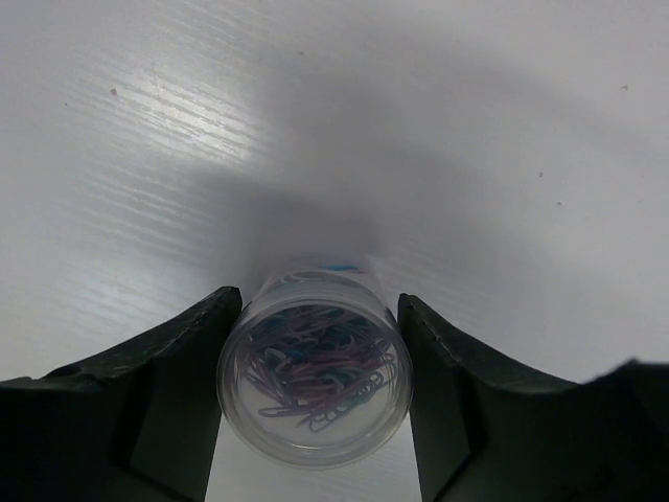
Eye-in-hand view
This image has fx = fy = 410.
[request] Estimate the true distance between the surface at 112,395 and the surface at 218,272.
[reply] Somewhere around 10.1 cm.
[request] From where the camera stands, is the surface at 35,232 or the surface at 654,210 closer?
[reply] Closer: the surface at 35,232
[request] So how far away from us is the surface at 487,43 in this picture?
[reply] The surface at 487,43 sits about 15.1 cm away.
